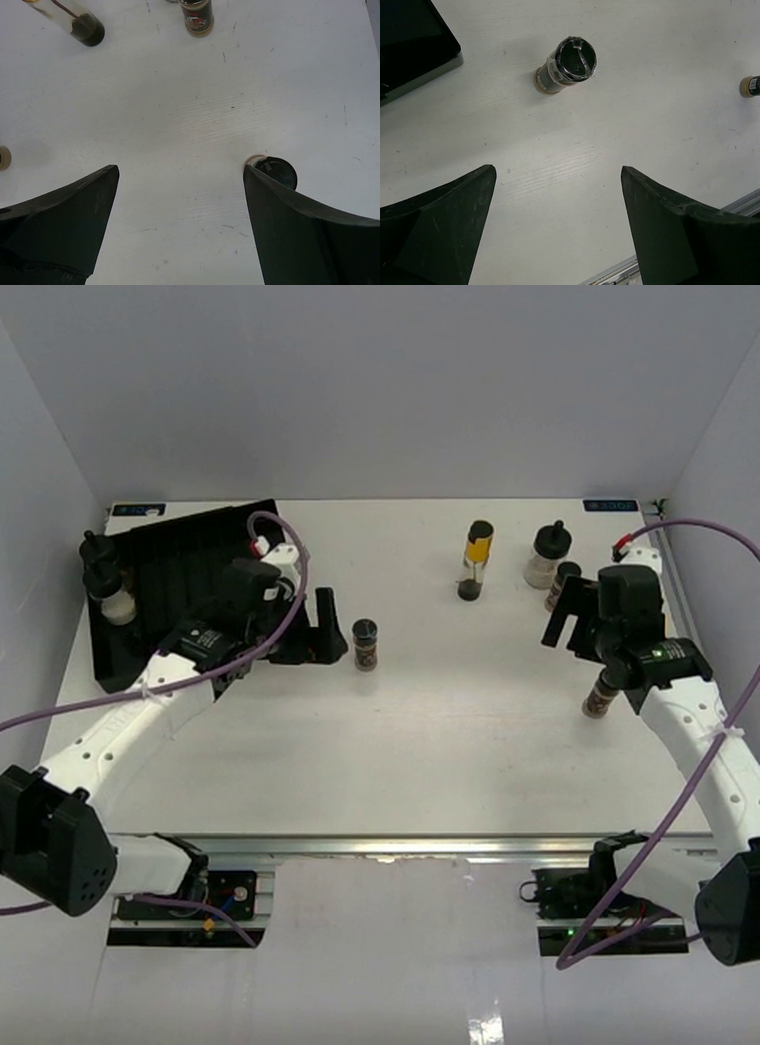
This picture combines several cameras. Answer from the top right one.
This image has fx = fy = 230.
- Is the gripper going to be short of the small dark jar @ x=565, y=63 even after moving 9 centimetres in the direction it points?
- Yes.
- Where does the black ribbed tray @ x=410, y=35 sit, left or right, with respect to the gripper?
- Left.
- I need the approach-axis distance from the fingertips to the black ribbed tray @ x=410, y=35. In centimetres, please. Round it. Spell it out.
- Fourteen centimetres.
